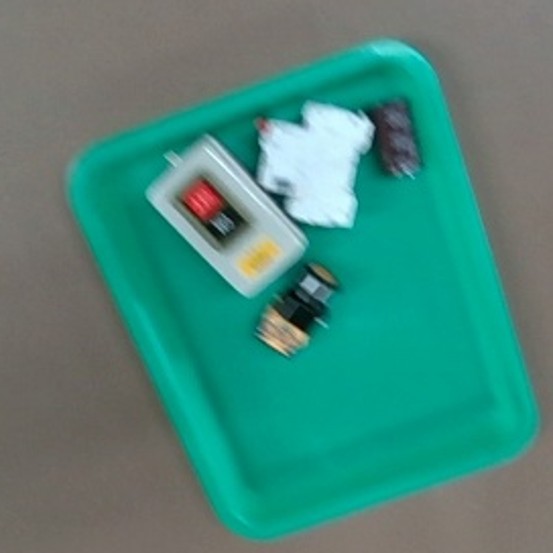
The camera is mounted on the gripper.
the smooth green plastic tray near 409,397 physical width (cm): 26.3
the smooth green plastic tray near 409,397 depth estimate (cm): 62.5
